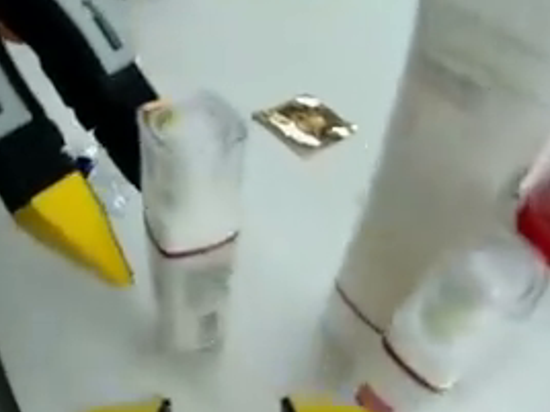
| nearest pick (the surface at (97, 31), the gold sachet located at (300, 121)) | The surface at (97, 31). |
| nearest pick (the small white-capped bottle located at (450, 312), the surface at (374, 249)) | The small white-capped bottle located at (450, 312). |
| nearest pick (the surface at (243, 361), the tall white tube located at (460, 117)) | The tall white tube located at (460, 117). |
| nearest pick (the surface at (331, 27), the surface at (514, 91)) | The surface at (514, 91). |
